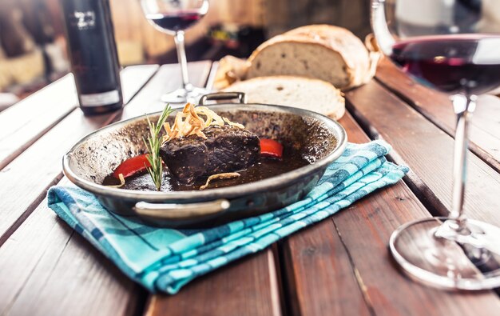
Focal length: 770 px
From the braised beef steak at (211, 153), how far is the rosemary sprig at (156, 146)? Tell me briefly. Estimated: 4.7cm.
Checking: how far is the rosemary sprig from my camera right now? Tell me briefly. Roughly 63.0cm.
What's farther from the viewpoint: the loaf of bread at (315, 57) or the braised beef steak? Tell me briefly. The loaf of bread is more distant.
